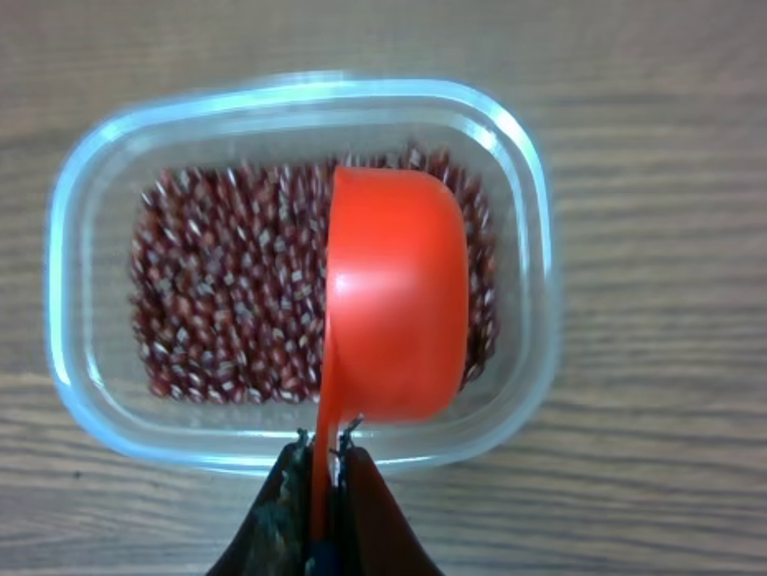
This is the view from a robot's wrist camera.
the bowl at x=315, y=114 lateral displacement from the gripper axis - left: 0.3 inches
the bowl distance to camera - 6.7 inches
